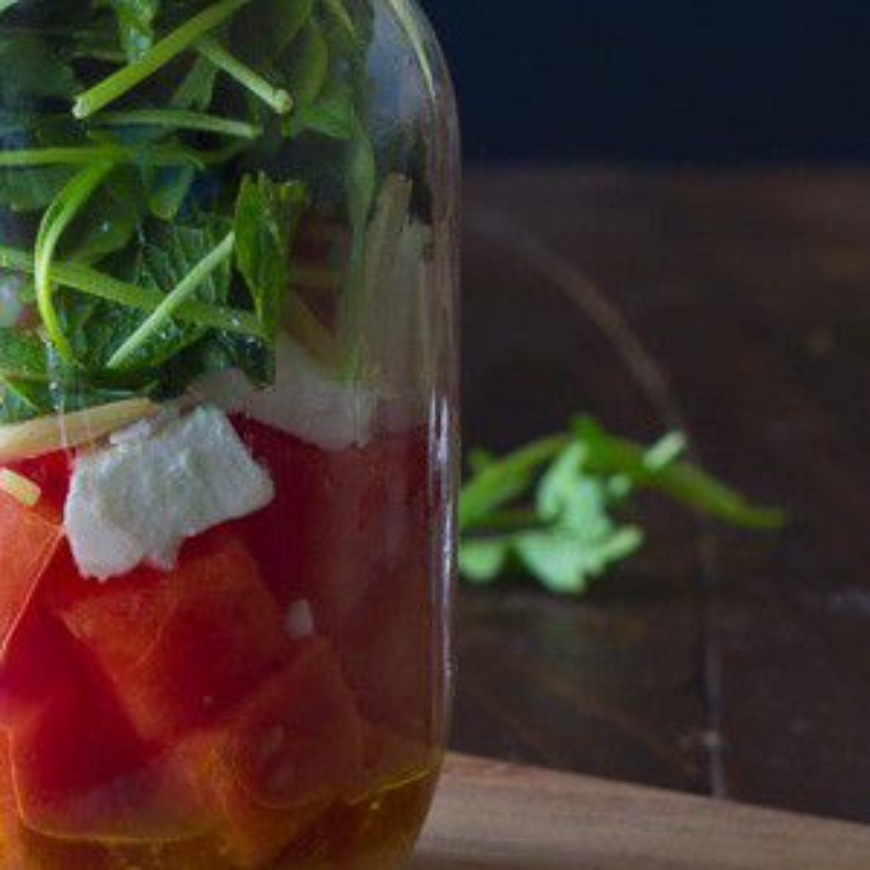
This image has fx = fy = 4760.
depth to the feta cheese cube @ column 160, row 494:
0.54 m
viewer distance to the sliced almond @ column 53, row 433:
0.54 m
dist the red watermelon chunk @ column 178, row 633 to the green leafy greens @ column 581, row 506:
0.28 m
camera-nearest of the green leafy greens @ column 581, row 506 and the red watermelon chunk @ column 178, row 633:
the red watermelon chunk
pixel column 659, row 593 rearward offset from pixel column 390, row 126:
0.23 m
